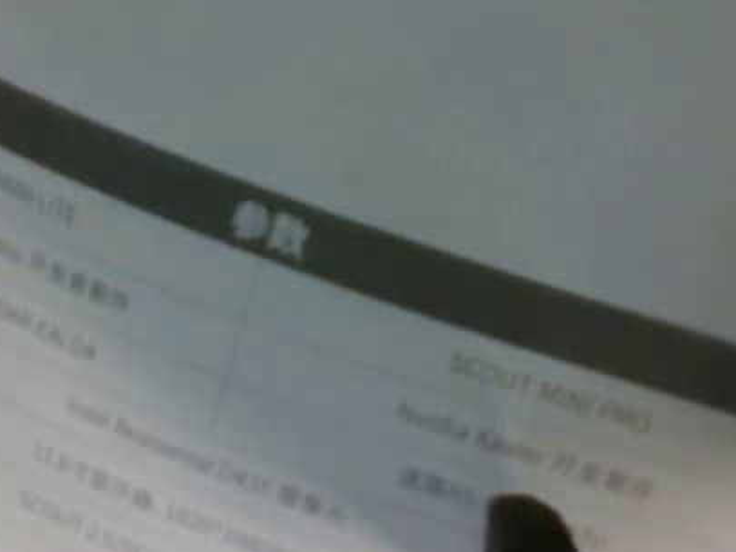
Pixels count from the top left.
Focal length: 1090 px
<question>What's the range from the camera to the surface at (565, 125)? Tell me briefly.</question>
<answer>12.3 centimetres or so.</answer>
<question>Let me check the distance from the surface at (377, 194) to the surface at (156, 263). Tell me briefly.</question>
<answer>They're about 3.2 centimetres apart.</answer>
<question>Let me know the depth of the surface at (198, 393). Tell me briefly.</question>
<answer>14.3 centimetres or so.</answer>
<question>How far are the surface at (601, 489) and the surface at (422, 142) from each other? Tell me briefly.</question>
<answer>~4.5 centimetres</answer>
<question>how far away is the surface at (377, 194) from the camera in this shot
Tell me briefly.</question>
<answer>It's about 13.0 centimetres away.</answer>
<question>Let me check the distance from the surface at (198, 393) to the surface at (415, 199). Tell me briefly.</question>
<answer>Looks like 4.0 centimetres.</answer>
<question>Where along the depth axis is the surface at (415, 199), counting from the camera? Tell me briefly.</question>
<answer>12.9 centimetres or so.</answer>
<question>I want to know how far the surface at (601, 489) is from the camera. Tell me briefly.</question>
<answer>It's 12.9 centimetres away.</answer>
